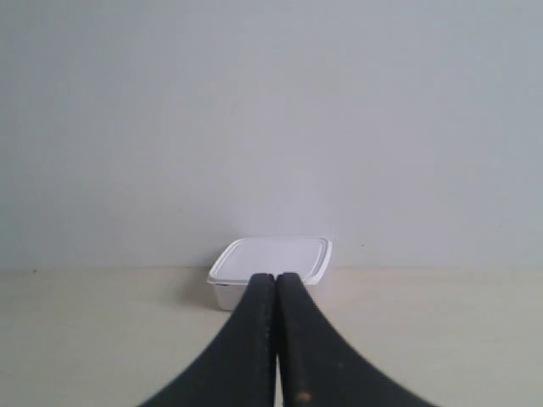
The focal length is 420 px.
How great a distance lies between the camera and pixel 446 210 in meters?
0.636

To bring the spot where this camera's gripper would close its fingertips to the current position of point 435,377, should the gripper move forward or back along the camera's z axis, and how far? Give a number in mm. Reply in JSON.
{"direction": "forward", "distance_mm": 365}

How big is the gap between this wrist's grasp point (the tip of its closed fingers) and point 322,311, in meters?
0.535

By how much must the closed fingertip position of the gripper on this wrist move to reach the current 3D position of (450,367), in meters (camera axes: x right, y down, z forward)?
(0.210, 0.178, 0.375)

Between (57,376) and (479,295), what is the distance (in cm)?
61.0

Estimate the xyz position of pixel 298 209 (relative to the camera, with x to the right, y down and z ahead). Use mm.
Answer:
(47, 38, 699)

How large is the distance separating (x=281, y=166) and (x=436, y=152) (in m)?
0.233

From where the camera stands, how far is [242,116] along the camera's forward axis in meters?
0.657

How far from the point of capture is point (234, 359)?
2.95 inches

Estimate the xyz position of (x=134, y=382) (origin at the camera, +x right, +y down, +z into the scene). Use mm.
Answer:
(-180, 260, 560)

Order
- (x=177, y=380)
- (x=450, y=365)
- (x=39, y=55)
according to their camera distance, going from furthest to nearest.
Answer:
(x=39, y=55), (x=450, y=365), (x=177, y=380)

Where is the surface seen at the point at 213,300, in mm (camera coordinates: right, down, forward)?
(-95, 189, 700)

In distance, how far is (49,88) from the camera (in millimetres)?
726

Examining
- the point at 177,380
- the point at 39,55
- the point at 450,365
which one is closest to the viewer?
the point at 177,380

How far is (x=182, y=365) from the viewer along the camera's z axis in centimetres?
57.4

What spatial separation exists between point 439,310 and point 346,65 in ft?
1.198

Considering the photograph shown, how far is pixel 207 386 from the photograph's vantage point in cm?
6.6

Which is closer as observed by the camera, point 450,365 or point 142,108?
point 450,365

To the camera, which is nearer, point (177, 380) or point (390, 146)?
point (177, 380)

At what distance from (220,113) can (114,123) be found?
197 millimetres

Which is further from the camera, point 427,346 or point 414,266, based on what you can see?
point 414,266

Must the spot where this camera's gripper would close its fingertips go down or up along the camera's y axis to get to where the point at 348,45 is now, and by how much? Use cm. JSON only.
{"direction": "up", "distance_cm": 22.8}

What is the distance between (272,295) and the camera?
10.0 cm

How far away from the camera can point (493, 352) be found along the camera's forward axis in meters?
0.505

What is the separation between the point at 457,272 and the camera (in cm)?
65.8

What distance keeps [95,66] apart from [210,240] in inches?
13.90

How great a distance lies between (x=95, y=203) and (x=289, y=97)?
0.438 meters
